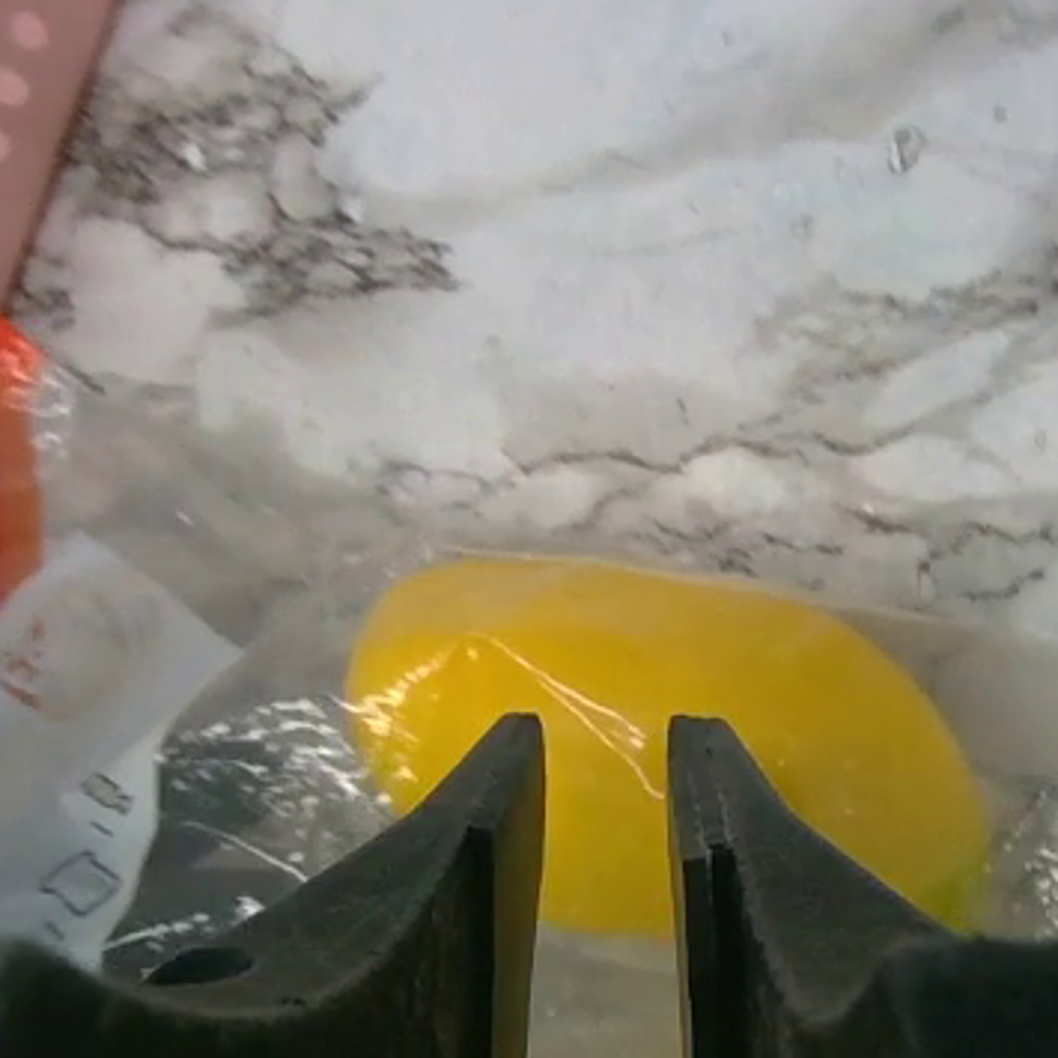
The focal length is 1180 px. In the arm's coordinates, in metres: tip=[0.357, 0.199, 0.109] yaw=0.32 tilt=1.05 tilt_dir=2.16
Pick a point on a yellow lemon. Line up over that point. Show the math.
Yellow lemon: pixel (603, 648)
Where the gripper would land: (804, 732)
Offset right in the image ≈ -0.015 m
Offset up in the image ≈ 0.013 m
Image right, in the arm's axes = (cos(yaw), sin(yaw)) = (cos(0.32), sin(0.32)) = (0.949, 0.315)
Image up, in the arm's axes = (-sin(yaw), cos(yaw)) = (-0.315, 0.949)
Move = offset right · image right + offset up · image up = -0.015 · (0.949, 0.315) + 0.013 · (-0.315, 0.949) = (-0.018, 0.008) m
Target = tip + move = (0.357, 0.199) + (-0.018, 0.008) = (0.339, 0.207) m
Distance to move = √((-0.018)² + 0.008²) = 0.01970 m
Lined up before the move (within 0.02 m)? 0.01970 < 0.02, so yes
